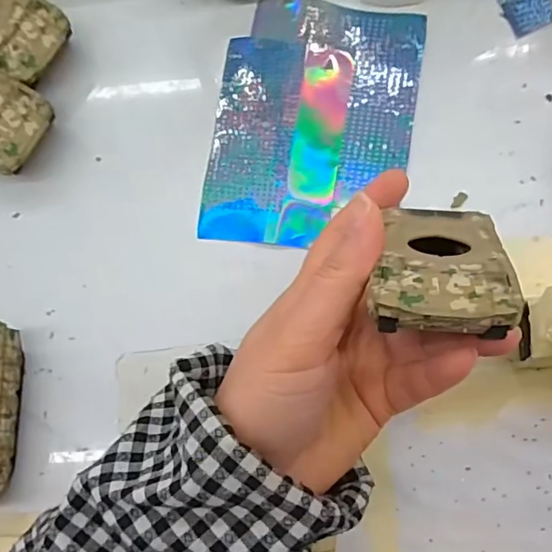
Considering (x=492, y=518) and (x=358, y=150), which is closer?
(x=492, y=518)

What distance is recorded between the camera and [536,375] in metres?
0.259

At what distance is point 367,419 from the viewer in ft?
0.698

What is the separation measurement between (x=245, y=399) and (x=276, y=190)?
162mm

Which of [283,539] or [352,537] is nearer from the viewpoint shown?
[283,539]

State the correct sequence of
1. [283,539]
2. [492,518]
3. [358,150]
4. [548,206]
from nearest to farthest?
[283,539] → [492,518] → [548,206] → [358,150]

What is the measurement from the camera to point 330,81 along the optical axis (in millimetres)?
332

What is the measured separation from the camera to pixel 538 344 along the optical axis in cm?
23.5

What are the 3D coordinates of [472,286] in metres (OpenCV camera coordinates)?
(0.065, 0.004, 0.171)

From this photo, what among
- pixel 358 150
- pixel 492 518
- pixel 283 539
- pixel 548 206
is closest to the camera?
pixel 283 539

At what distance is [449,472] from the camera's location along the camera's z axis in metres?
0.253

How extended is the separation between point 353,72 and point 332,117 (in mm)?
31

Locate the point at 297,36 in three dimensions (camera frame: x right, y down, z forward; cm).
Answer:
(1.5, -13.7, 34.1)

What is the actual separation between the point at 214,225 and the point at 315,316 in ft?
0.499

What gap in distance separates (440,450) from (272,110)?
21.6cm

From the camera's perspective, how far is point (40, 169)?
0.350m

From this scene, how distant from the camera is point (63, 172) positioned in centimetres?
35.0

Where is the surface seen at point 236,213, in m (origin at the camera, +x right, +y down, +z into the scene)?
(-0.021, -0.034, 0.319)

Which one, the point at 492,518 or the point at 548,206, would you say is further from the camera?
the point at 548,206

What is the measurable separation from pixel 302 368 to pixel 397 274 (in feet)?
0.150

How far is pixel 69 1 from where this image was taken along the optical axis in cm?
37.9

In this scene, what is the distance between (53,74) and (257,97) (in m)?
0.125

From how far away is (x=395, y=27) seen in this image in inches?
13.22
